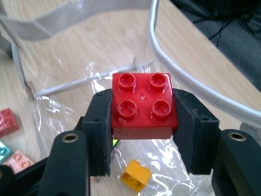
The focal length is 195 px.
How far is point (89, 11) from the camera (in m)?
0.228
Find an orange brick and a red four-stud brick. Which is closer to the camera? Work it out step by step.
Orange brick: pixel (136, 174), depth ≈ 24.2 cm
Red four-stud brick: pixel (142, 104), depth ≈ 9.7 cm
Compare the depths: 9.7 < 24.2
Closer to the camera: red four-stud brick
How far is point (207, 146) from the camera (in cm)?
7.4
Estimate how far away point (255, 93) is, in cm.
38.3
